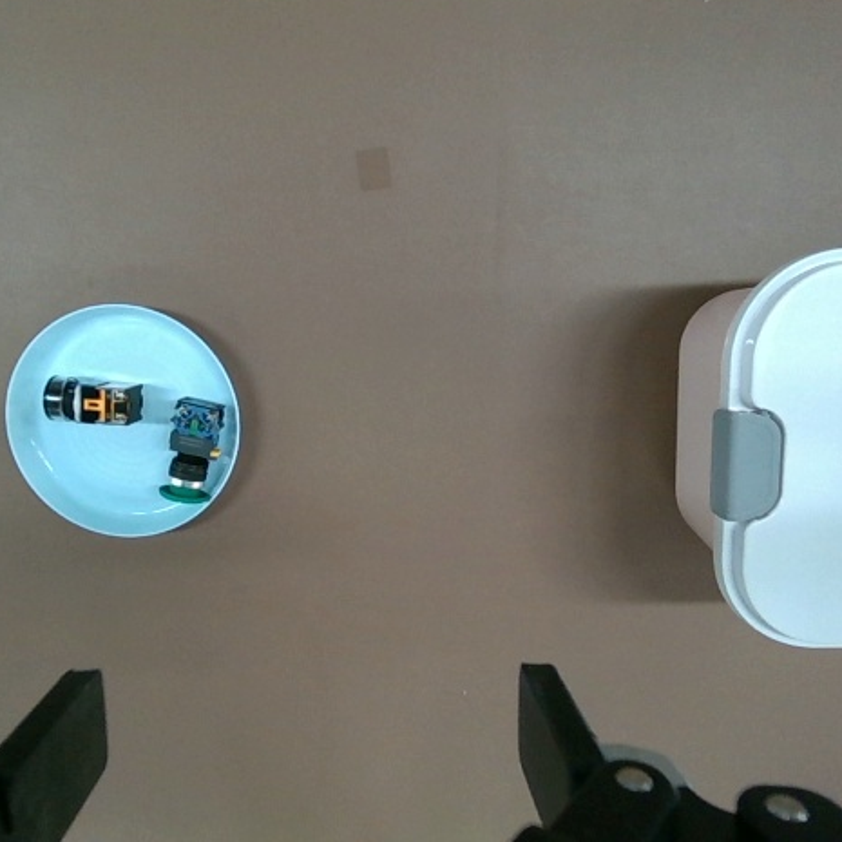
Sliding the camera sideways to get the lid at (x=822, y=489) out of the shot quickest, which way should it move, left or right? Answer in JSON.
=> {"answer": "left"}
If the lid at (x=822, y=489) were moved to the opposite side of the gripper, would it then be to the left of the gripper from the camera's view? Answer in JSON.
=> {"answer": "yes"}
